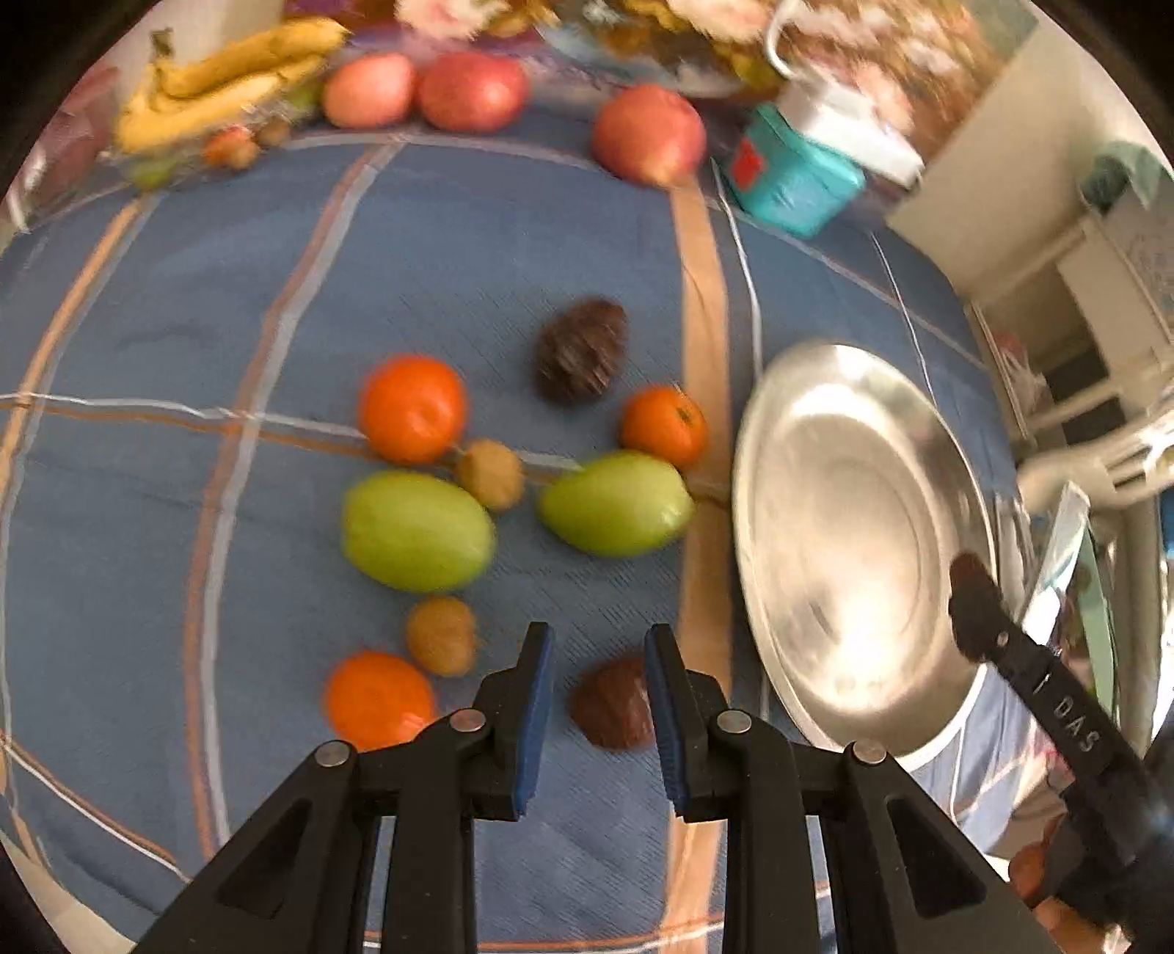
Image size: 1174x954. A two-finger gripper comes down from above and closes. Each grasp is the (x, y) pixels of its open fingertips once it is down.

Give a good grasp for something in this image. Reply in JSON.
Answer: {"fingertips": [[339, 444], [489, 405]]}

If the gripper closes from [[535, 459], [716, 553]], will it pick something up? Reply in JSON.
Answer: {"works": false, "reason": "blocked"}

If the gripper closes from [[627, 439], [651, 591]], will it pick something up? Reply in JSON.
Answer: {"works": true}

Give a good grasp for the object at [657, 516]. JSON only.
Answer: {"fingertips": [[599, 445], [614, 587]]}

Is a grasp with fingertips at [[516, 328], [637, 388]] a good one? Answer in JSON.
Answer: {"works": true}

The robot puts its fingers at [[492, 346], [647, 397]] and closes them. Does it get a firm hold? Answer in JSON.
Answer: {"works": true}

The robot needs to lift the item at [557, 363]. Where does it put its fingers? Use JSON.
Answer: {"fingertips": [[512, 335], [635, 371]]}

